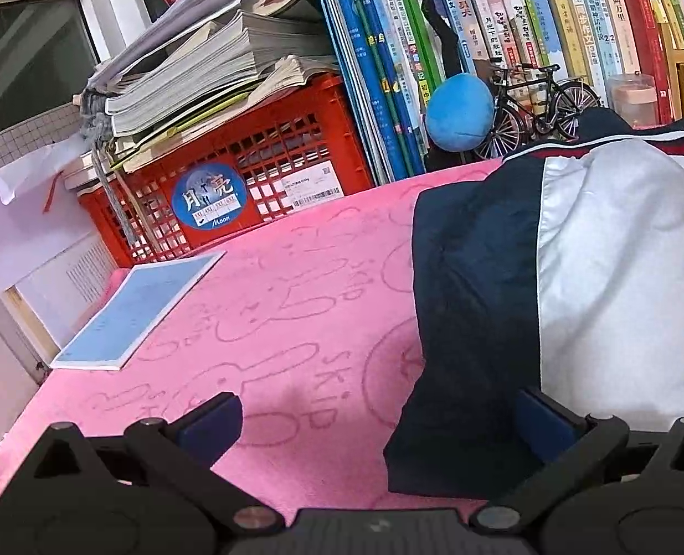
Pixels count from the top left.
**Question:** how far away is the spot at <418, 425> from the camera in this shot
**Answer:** about 143 mm

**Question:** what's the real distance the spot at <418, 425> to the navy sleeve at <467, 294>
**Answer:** about 64 mm

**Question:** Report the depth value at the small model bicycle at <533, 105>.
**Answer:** about 377 mm

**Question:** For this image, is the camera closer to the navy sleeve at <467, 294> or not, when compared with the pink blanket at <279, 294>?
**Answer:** yes

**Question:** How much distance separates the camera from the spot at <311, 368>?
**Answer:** about 215 mm

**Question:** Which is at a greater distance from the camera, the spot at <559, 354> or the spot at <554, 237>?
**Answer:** the spot at <554, 237>

